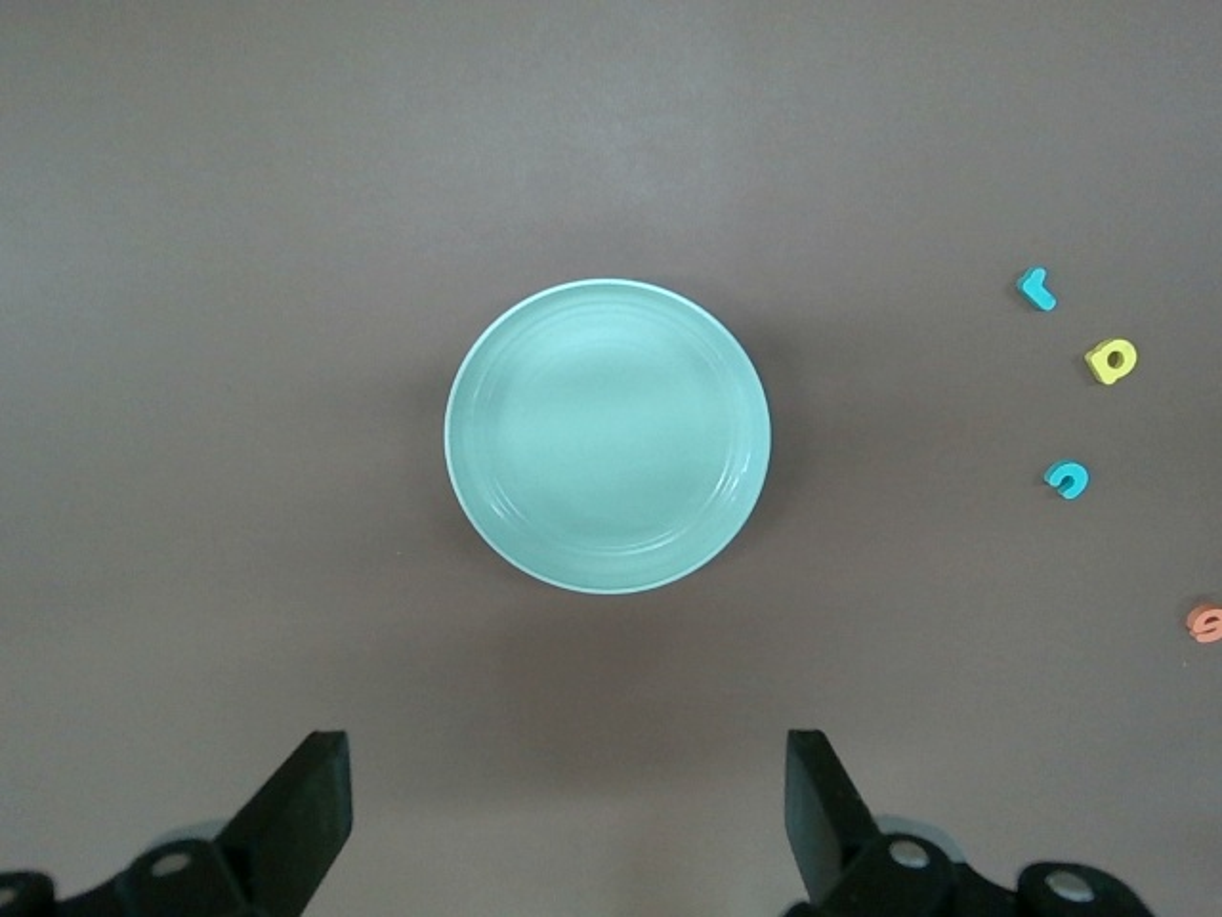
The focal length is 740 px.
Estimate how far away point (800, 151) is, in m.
0.42
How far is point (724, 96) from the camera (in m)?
0.41
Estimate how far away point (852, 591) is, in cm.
50.5
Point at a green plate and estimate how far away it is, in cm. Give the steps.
Location: (608, 434)
Opposite edges: (445, 436), (768, 436)
Apparent size = 768 - 445 = 323 px
True size ≈ 19.5 cm
Depth = focal length * true size / apparent size = 740 * 19.5 / 323 = 44.7 cm
